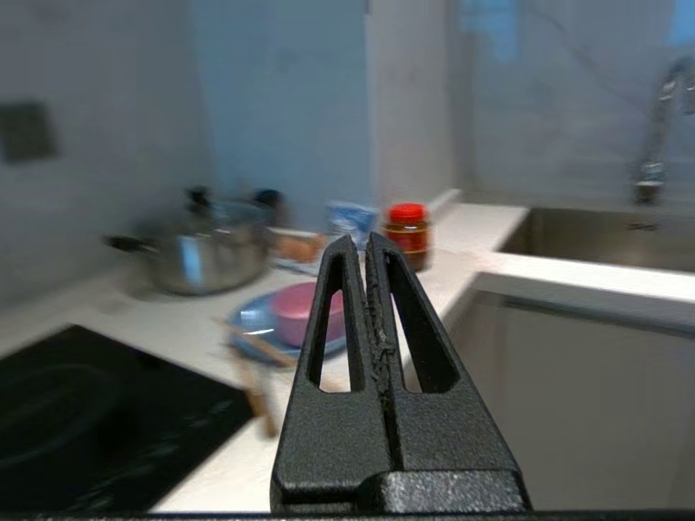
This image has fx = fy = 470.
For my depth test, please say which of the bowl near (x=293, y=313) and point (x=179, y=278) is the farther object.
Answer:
point (x=179, y=278)
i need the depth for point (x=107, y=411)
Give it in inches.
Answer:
21.0 inches
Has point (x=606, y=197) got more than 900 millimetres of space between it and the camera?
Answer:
yes
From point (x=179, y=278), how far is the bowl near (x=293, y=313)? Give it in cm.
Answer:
29.3 centimetres
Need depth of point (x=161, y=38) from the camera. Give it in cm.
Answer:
87.8 centimetres
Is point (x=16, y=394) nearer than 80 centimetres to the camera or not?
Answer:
yes
